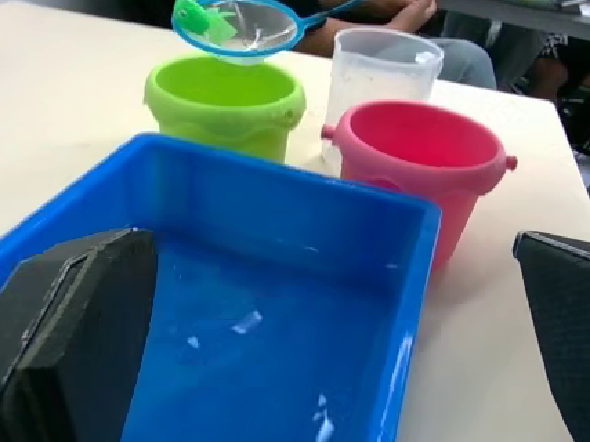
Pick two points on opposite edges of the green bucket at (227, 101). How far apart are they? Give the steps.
Real span ≈ 10.1 cm
Edges: (146, 82), (300, 118)
Apparent span = √((300 − 146)² + (118 − 82)²) = 158 px
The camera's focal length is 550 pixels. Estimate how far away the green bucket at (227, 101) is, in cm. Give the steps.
Depth = focal length × real span / apparent span = 550 × 10.1 / 158 = 35.2 cm
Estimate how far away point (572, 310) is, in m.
0.08
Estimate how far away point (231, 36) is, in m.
0.38
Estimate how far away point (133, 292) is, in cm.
8.3
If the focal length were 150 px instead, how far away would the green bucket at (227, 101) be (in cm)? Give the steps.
Depth = focal length × real span / apparent span = 150 × 10.1 / 158 = 9.6 cm
